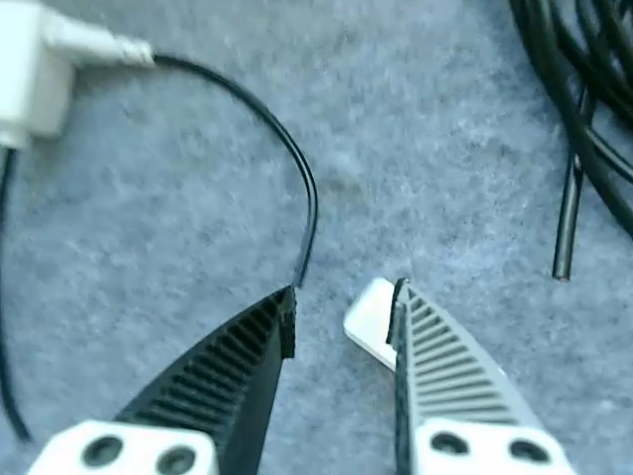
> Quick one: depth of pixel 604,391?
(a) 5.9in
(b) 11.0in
(a) 5.9in
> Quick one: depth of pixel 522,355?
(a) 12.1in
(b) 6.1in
(b) 6.1in
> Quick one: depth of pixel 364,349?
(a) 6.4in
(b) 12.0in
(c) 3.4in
(a) 6.4in
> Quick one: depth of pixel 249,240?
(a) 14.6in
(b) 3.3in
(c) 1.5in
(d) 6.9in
(d) 6.9in
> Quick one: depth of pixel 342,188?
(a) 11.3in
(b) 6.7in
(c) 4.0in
(b) 6.7in
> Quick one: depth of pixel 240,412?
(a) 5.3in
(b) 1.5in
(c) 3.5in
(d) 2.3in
(c) 3.5in
